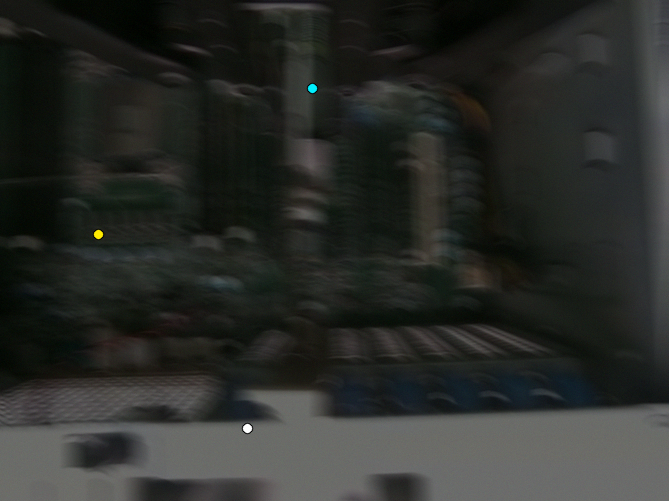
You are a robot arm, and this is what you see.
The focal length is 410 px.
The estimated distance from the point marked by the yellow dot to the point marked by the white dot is 21 cm.
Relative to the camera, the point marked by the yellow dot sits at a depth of 28 cm.
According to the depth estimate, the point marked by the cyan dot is 13 cm from the camera.
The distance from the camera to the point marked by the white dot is 12 cm.
